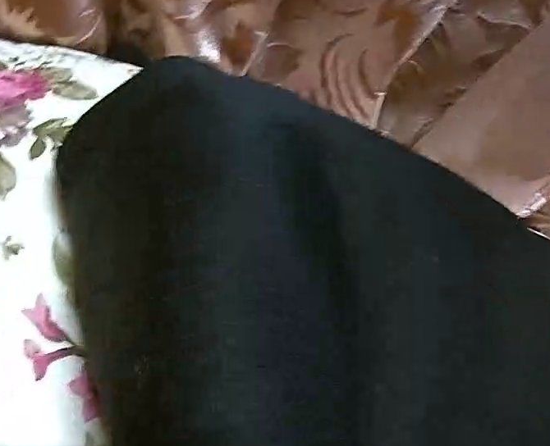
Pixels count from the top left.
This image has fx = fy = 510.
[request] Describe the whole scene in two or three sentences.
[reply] A large piece of black fabric, possibly a garment, covers most of the view. White fabric printed with pink flowers and green leaves shows along the left side. Shiny brown material with a swirling pattern runs across the top and upper right.
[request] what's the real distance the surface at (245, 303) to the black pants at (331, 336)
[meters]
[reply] 0.026m
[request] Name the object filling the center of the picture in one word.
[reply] Cloth
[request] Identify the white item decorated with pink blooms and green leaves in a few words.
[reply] Floral-print fabric
